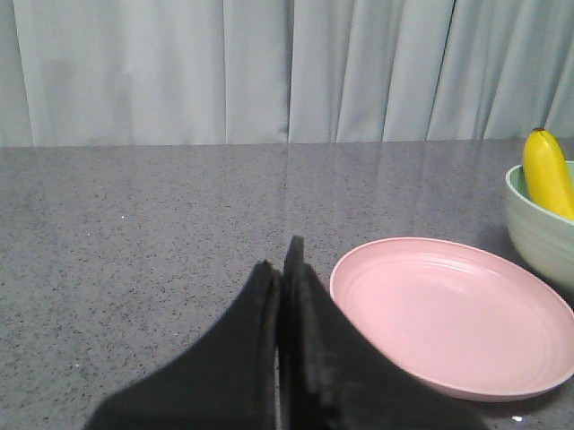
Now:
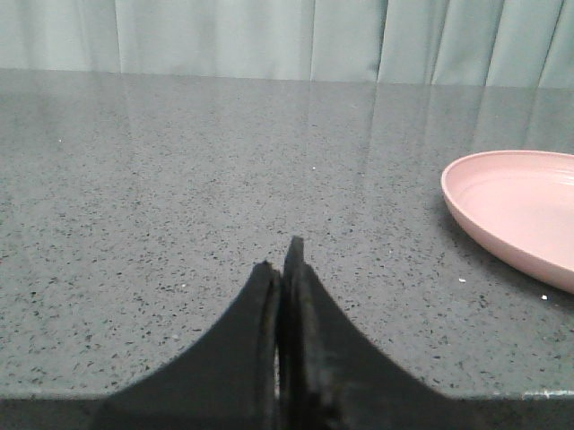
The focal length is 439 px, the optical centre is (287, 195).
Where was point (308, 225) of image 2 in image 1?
hidden
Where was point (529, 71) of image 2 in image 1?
[418, 126]
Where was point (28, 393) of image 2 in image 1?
out of view
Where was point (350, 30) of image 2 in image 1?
[259, 98]
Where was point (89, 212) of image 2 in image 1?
[12, 346]
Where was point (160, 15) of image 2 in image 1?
[72, 91]
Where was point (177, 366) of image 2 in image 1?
on the gripper
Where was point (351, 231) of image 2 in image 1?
hidden
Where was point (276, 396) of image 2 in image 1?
on the gripper
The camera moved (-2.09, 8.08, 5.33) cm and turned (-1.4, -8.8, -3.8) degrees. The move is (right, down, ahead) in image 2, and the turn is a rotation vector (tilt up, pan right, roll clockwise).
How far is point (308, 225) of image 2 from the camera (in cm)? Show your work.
Match in image 1: hidden, so can't triangulate
Depth ≈ 30.7 cm
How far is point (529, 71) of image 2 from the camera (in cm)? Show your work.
Match in image 1: (418, 126)
Lens distortion: small
Corrected for the turn = (418, 126) rotated by (1.4, 8.8, 3.8) degrees = (501, 122)
Shift in y = 122 − 71 = 51 px
Pixels from centre = 122 − 195 = -73 px
Depth = (focal length × move down − pixels from centre × move ahead) / shift = (439 × 8.08 − (-73) × 5.33) / 51 = (3547.12 − (-389.09)) / 51 = 3936.21 / 51 = 77.2 cm
